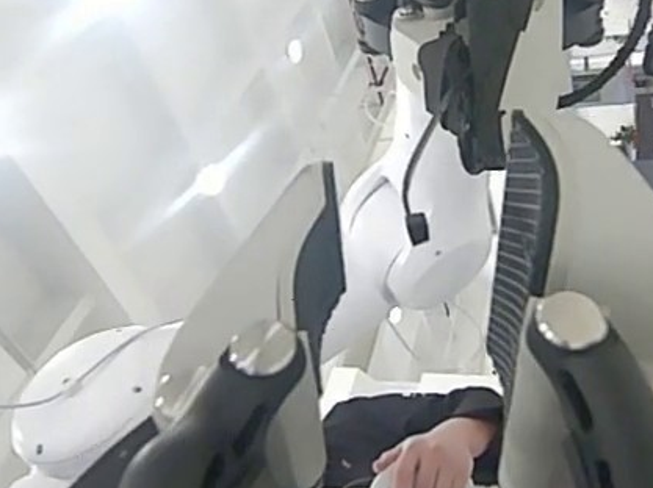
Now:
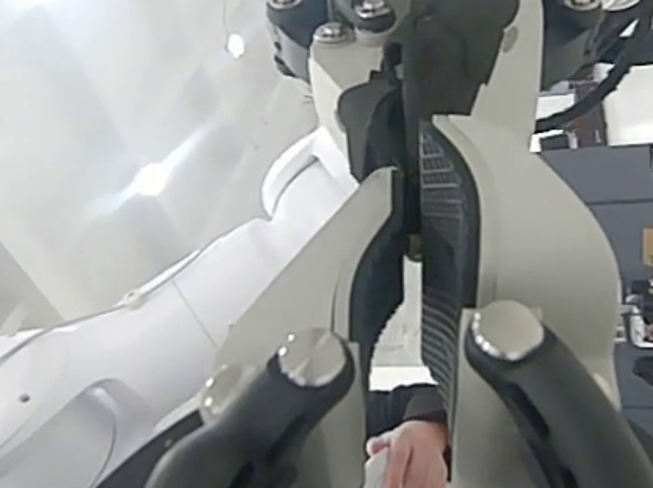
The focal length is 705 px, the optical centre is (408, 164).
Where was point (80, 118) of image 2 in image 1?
[146, 117]
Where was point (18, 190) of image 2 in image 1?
[86, 185]
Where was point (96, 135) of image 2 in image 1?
[160, 134]
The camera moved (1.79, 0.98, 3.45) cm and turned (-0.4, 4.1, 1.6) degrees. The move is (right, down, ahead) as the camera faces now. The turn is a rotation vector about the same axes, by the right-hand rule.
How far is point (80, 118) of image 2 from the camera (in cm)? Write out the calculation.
Same point in image 1: (146, 117)
Lens distortion: small
With the camera's turn undone = (146, 117) rotated by (0.4, -4.1, -1.6) degrees = (85, 119)
Disparity in x = 85 − 80 = 5 px, too small to triangulate
Depth by eye ≈ 405.6 cm
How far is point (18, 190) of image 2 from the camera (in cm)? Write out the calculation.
Same point in image 1: (86, 185)
Lens distortion: small
With the camera's turn undone = (86, 185) rotated by (0.4, -4.1, -1.6) degrees = (24, 191)
Disparity in x = 24 − 18 = 6 px, too small to triangulate
Depth by eye ≈ 367.3 cm
